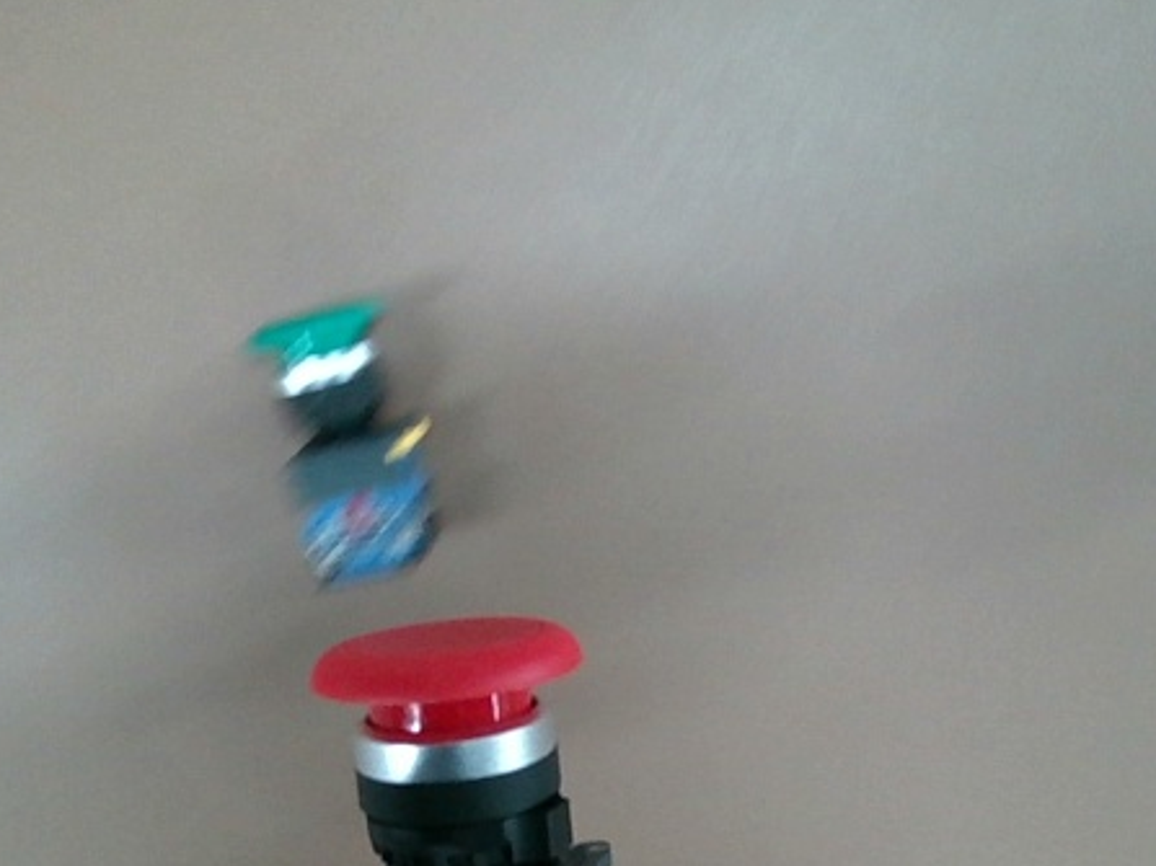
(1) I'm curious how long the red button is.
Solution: 39 mm
